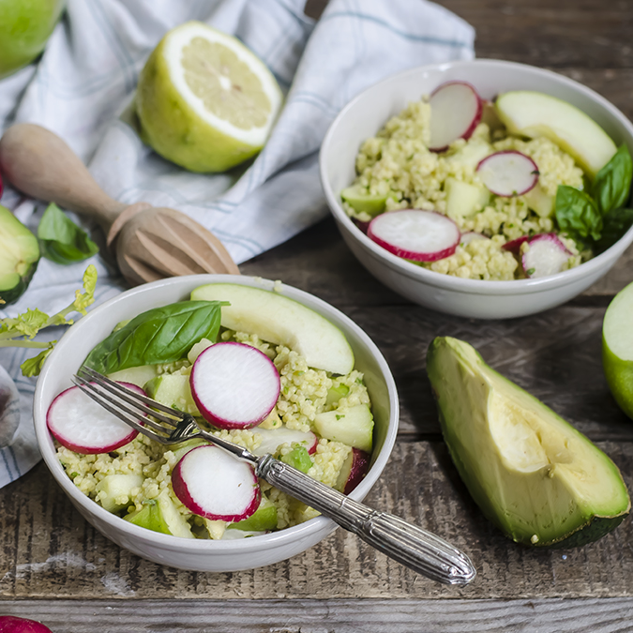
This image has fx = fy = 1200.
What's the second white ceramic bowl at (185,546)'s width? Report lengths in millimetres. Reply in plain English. Something like 133 mm.
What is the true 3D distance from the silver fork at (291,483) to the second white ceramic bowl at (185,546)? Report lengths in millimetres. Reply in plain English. About 43 mm.
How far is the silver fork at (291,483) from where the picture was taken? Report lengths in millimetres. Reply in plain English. 425 mm, roughly.
